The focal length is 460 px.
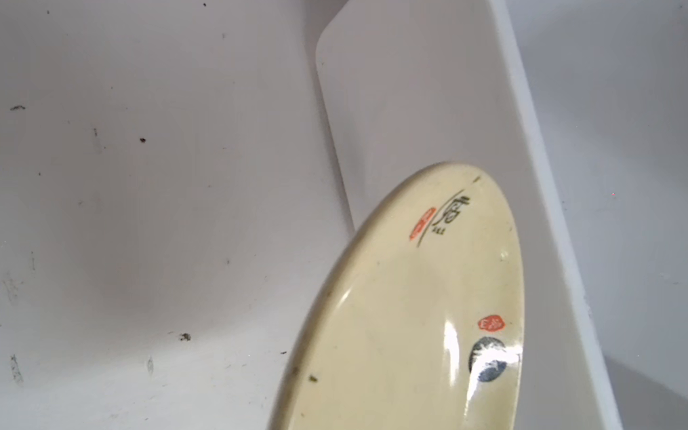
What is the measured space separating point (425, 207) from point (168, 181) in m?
0.17

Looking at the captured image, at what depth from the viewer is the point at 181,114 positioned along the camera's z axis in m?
0.27

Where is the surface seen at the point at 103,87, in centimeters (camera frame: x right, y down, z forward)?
(-13.5, -6.7, 24.0)

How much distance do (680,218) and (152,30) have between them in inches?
17.50

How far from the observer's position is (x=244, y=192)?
28.7 centimetres

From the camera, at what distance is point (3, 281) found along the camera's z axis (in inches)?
7.30

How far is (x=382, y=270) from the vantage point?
0.451 ft

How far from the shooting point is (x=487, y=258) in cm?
17.7

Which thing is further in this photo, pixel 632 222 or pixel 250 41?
pixel 632 222

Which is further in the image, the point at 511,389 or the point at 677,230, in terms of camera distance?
the point at 677,230

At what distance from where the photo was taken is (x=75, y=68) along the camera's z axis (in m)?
0.23

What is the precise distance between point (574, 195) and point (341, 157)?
278 millimetres

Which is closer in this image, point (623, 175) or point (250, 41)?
point (250, 41)

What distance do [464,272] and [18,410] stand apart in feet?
0.65

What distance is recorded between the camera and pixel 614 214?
0.48 meters

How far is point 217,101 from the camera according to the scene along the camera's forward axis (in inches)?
11.36

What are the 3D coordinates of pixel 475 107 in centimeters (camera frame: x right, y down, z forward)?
(5.9, -4.7, 23.7)

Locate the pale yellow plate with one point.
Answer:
(394, 415)
